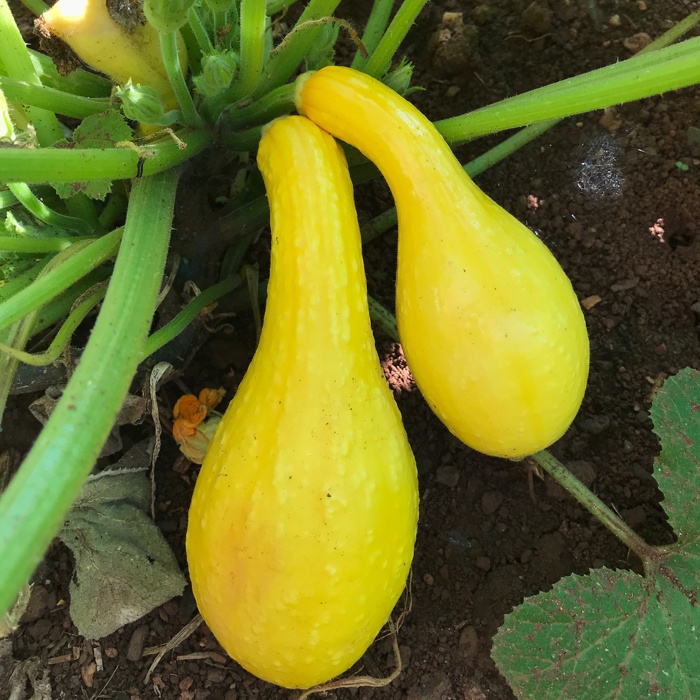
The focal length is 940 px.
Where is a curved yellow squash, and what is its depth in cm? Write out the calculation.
Location: (304, 449)
Opposite edges: (296, 684), (317, 129)
Size in the image = √((317 - 296)² + (684 - 129)²) = 555 px
Actual size ≈ 20.4 cm
Distance = focal length · actual size / size in the image = 940 · 20.4 / 555 = 34.6 cm
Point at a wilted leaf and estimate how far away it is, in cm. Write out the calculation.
Location: (117, 550)
Opposite edges: (112, 631), (132, 448)
Size in the image = √((132 - 112)² + (631 - 448)²) = 184 px
Actual size ≈ 8.1 cm
Distance = focal length · actual size / size in the image = 940 · 8.1 / 184 = 41.4 cm
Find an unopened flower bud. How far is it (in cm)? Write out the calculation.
Location: (140, 103)
Opposite edges: (120, 88), (160, 117)
Size in the image = √((160 - 120)² + (117 - 88)²) = 49 px
Actual size ≈ 1.8 cm
Distance = focal length · actual size / size in the image = 940 · 1.8 / 49 = 34.5 cm
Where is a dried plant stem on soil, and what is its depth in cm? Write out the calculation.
Location: (595, 507)
Opposite edges: (535, 452), (657, 560)
Size in the image = √((657 - 535)² + (560 - 452)²) = 163 px
Actual size ≈ 7.1 cm
Distance = focal length · actual size / size in the image = 940 · 7.1 / 163 = 40.9 cm
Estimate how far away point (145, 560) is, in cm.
41.8
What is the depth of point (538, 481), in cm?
43.8
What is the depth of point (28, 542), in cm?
27.6
